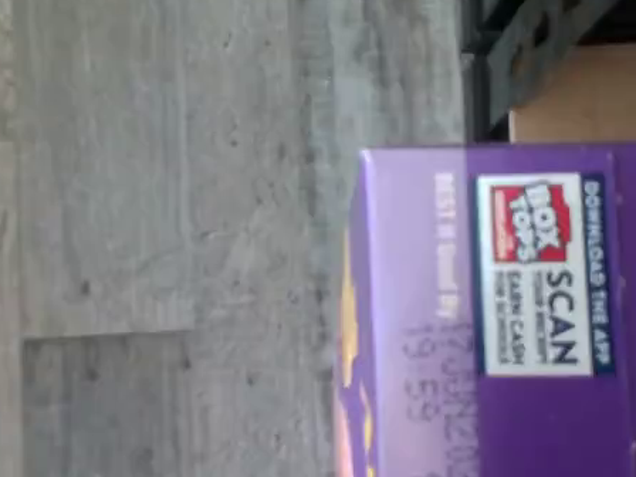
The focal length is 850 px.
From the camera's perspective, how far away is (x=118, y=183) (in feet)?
1.405

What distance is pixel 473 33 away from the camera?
1.371ft

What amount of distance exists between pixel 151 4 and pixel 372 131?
131 millimetres

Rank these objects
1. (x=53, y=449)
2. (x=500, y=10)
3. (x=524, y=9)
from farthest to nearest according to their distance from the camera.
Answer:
(x=53, y=449) → (x=500, y=10) → (x=524, y=9)

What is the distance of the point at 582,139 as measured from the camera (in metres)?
0.362

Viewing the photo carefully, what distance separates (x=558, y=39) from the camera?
0.288m

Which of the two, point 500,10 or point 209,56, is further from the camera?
point 209,56

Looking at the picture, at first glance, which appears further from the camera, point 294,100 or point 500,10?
point 294,100

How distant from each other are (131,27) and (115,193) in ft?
0.282

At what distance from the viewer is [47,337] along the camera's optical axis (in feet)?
1.377

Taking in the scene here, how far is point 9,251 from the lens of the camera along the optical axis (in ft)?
1.389

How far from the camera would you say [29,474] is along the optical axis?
1.354ft

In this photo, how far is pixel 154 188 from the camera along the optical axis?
1.406ft

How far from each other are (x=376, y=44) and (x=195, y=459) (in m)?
0.227

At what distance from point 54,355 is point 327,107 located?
0.603ft

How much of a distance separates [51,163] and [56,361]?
0.323 ft

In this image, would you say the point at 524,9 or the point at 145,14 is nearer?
the point at 524,9

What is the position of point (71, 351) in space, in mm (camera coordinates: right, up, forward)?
(-121, -55, 419)

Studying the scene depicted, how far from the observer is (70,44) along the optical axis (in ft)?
1.426

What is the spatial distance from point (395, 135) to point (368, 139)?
14mm

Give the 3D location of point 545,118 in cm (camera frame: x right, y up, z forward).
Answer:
(9.5, 5.0, 36.2)

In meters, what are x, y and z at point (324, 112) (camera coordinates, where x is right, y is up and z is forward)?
(0.003, 0.064, 0.435)

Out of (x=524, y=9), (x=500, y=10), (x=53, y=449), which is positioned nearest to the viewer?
(x=524, y=9)
